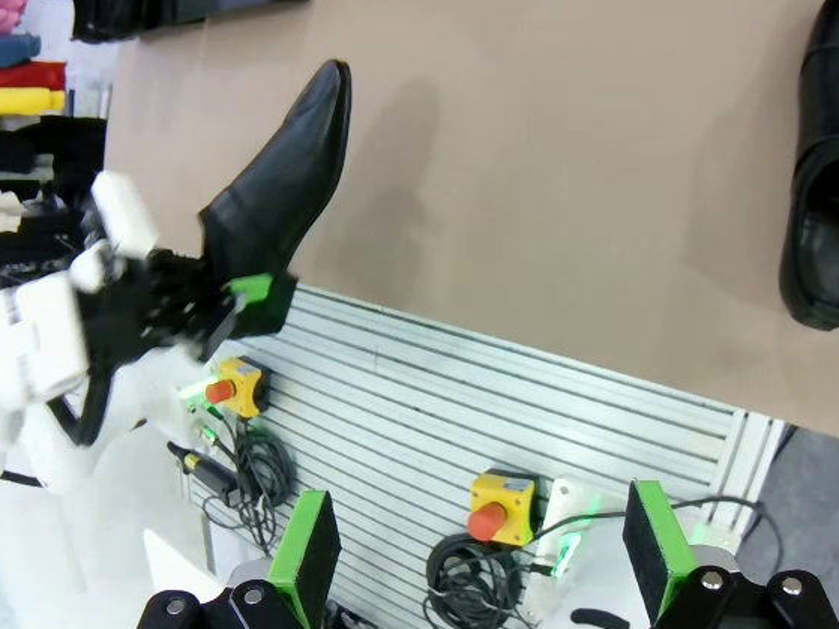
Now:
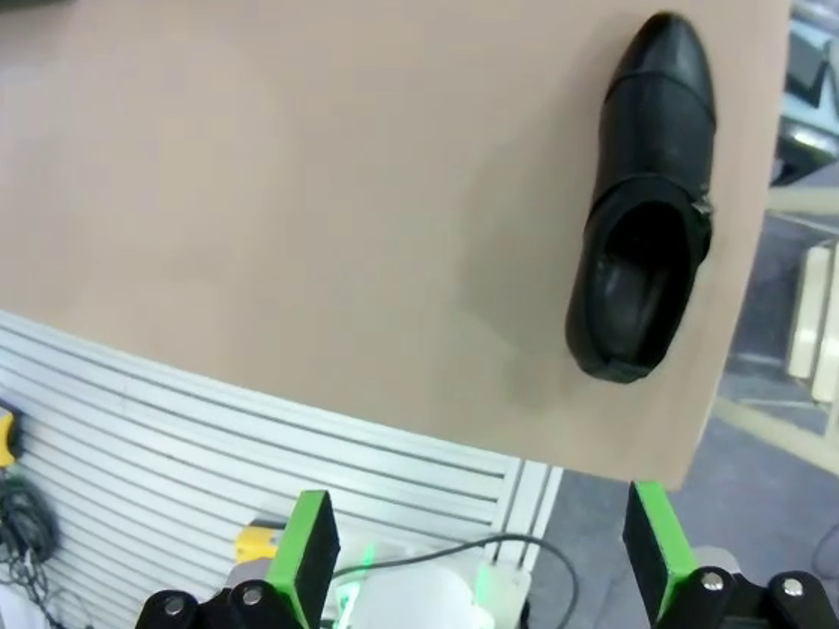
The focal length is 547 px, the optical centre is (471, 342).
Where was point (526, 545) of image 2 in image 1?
[739, 508]
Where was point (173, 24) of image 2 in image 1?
[411, 26]
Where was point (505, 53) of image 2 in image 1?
[709, 37]
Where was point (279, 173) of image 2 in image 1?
[524, 149]
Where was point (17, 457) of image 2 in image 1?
[262, 410]
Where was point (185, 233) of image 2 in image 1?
[441, 203]
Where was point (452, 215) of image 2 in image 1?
[678, 182]
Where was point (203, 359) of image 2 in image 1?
[457, 311]
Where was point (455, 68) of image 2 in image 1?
[668, 52]
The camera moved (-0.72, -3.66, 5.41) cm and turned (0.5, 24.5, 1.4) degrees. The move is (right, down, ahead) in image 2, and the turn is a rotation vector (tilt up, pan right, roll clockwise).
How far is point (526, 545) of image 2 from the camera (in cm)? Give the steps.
Same point in image 1: (739, 508)
Lens distortion: too large to triangulate
Estimated depth ≈ 58.5 cm
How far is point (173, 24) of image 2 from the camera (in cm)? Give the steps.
Same point in image 1: (411, 26)
Lens distortion: too large to triangulate
Estimated depth ≈ 37.2 cm
